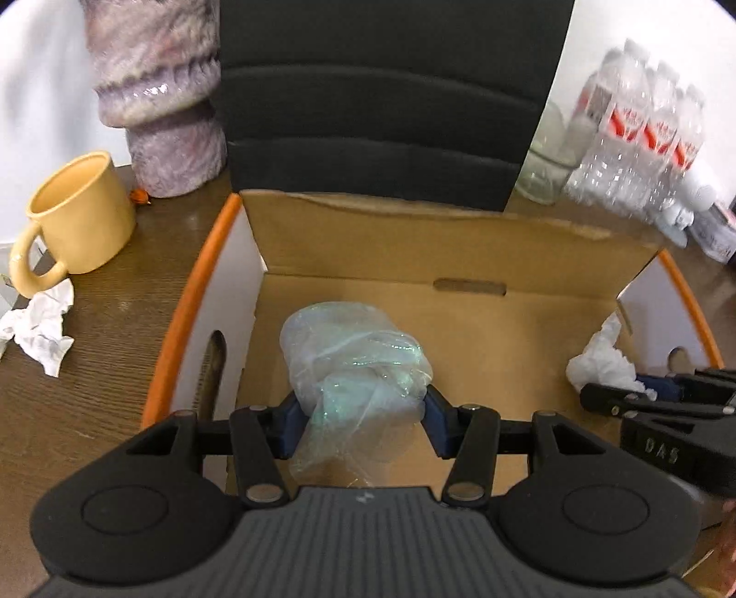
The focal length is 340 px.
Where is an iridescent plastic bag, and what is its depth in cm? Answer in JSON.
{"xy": [359, 376], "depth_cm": 12.5}
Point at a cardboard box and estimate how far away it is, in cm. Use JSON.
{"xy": [502, 297], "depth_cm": 25.0}
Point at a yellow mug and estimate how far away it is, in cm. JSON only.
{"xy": [83, 212], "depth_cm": 19.8}
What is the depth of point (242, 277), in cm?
19.9
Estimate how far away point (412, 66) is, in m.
0.204
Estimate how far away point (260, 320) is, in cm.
22.0
